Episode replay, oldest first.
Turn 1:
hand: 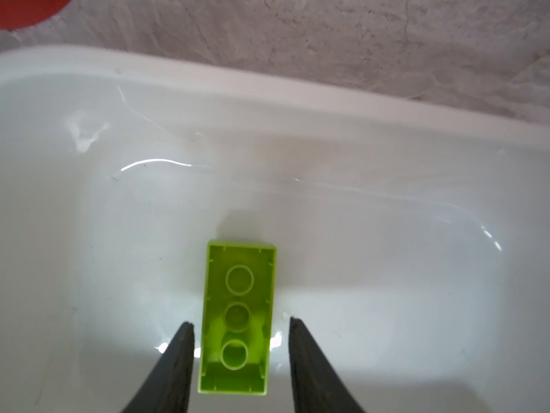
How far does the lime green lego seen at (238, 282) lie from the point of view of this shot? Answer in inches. It's roughly 4.0 inches from the lens.
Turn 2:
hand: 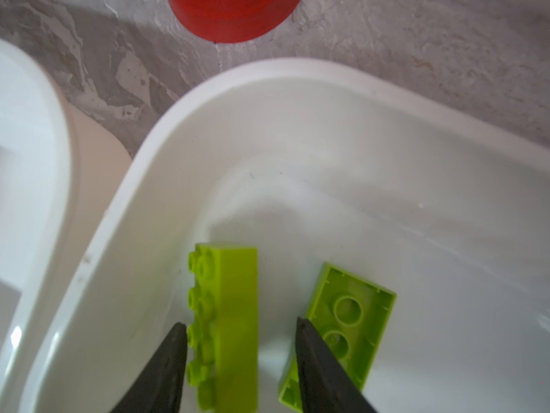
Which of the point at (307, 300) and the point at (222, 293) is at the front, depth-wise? The point at (222, 293) sits closer.
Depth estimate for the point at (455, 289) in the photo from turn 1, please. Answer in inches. It's about 5.4 inches away.
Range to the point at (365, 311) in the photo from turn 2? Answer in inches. Roughly 4.6 inches from the viewpoint.
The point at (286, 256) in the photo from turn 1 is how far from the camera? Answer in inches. Somewhere near 4.8 inches.
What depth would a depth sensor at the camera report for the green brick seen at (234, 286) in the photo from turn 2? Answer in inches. About 3.9 inches.
